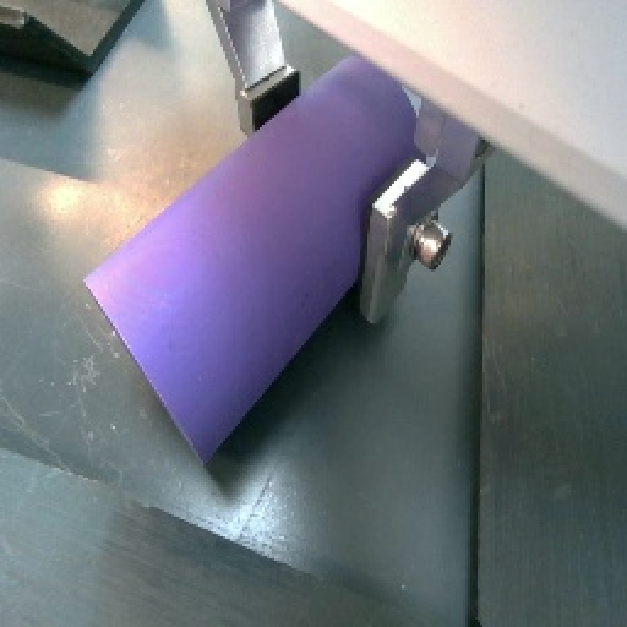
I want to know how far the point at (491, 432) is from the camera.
about 11.7 centimetres
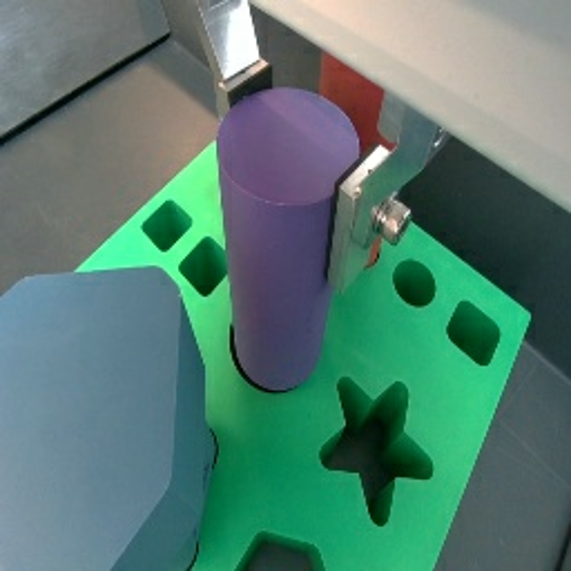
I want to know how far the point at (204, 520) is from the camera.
about 16.3 centimetres
